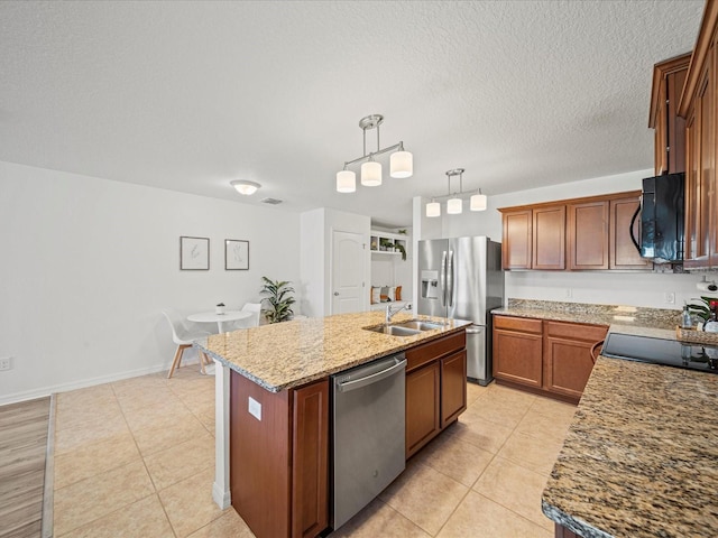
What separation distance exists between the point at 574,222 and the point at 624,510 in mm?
3364

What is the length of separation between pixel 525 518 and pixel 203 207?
471 centimetres

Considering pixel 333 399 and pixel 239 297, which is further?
pixel 239 297

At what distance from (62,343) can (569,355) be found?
17.6 feet

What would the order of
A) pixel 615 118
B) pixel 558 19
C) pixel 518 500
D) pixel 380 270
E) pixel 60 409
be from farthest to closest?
1. pixel 380 270
2. pixel 60 409
3. pixel 615 118
4. pixel 518 500
5. pixel 558 19

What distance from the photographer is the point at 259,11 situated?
4.15 ft

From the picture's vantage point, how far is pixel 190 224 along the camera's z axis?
4203mm

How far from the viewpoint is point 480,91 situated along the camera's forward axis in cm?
181

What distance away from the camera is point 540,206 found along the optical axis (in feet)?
11.3

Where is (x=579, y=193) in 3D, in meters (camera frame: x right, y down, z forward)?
(2.62, -0.90, 3.58)

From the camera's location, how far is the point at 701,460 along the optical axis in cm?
73

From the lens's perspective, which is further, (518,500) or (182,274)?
(182,274)

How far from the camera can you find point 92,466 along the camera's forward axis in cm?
206

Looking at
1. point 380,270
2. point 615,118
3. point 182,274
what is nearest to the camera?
point 615,118

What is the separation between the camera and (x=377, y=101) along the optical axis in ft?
6.25

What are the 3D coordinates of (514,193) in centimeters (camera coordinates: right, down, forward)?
(210, -102, 406)

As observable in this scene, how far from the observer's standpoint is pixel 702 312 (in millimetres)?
2512

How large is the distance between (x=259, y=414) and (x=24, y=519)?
1535 millimetres

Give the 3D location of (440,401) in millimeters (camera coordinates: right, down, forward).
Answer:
(625, 1022, 2311)

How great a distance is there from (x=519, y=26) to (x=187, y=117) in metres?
2.07

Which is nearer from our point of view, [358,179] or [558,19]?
[558,19]

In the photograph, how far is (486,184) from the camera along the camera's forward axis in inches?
144

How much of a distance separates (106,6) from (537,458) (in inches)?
138
